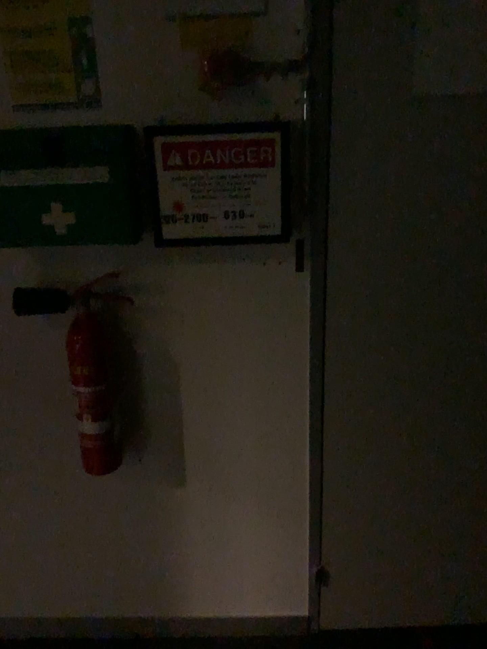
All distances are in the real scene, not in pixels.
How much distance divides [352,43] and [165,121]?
0.43 meters

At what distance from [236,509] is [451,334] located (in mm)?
781

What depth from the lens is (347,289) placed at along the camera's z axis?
1319 mm

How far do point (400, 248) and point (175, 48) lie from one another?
26.6 inches

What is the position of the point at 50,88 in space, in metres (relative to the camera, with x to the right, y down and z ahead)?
(-0.42, -0.50, 1.17)

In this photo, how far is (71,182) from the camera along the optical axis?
3.74 feet

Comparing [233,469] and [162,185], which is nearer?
[162,185]

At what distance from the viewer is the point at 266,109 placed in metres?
1.17

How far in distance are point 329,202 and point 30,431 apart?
100 centimetres

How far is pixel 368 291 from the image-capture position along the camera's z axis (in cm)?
132

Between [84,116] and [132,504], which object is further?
[132,504]

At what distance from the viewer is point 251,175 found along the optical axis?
45.7 inches

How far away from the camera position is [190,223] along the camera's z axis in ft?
3.94

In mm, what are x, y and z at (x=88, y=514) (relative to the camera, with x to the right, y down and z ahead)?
(-451, 579, 1581)

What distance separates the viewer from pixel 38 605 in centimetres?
170

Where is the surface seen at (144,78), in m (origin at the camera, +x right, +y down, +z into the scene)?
(-0.21, -0.51, 1.16)

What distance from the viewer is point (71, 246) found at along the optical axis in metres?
1.22

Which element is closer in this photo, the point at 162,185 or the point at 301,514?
the point at 162,185

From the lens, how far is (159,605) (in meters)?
1.70

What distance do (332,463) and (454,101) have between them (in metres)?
0.96

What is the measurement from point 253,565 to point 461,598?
664 mm

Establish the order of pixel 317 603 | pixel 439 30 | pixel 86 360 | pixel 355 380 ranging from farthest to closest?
pixel 317 603 > pixel 355 380 > pixel 86 360 > pixel 439 30

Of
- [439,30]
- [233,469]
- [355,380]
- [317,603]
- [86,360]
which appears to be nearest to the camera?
[439,30]
